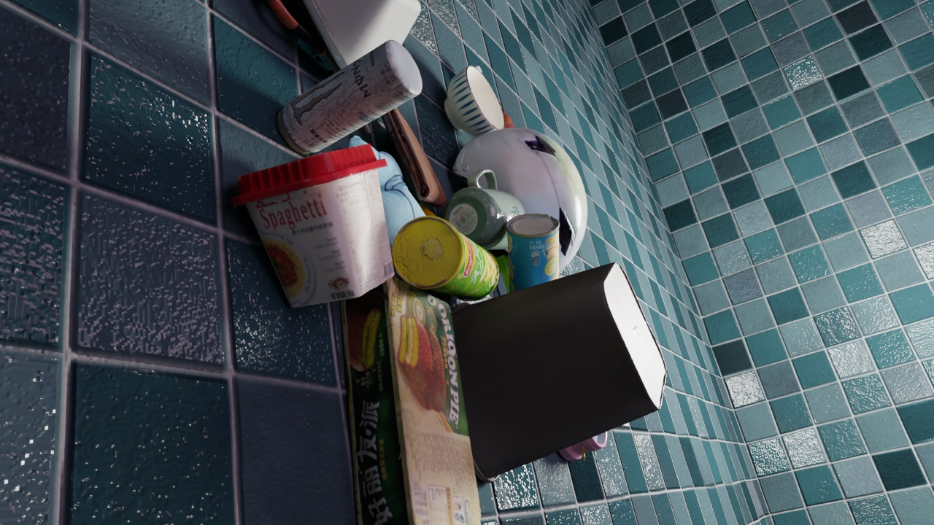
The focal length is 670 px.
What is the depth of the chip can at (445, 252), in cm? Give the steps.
Opposite edges: (399, 230), (487, 295)
Real size parallel to the image plane ≈ 12.2 cm
Size in pixels = sqrt((487 - 399)^2 + (295 - 230)^2) = 109 px
Distance = focal length * real size / size in pixels = 670 * 12.2 / 109 = 75.0 cm
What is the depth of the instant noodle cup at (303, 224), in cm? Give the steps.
Opposite edges: (234, 197), (386, 165)
Real size parallel to the image plane ≈ 13.9 cm
Size in pixels = sqrt((386 - 234)^2 + (197 - 165)^2) = 155 px
Distance = focal length * real size / size in pixels = 670 * 13.9 / 155 = 60.1 cm
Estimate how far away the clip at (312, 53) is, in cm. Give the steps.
Opposite edges: (297, 38), (333, 70)
Real size parallel to the image plane ≈ 5.7 cm
Size in pixels = sqrt((333 - 297)^2 + (70 - 38)^2) = 48 px
Distance = focal length * real size / size in pixels = 670 * 5.7 / 48 = 79.6 cm
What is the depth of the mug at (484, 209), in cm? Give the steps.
Opposite edges: (451, 198), (506, 248)
Real size parallel to the image plane ≈ 10.2 cm
Size in pixels = sqrt((506 - 451)^2 + (248 - 198)^2) = 74 px
Distance = focal length * real size / size in pixels = 670 * 10.2 / 74 = 92.4 cm
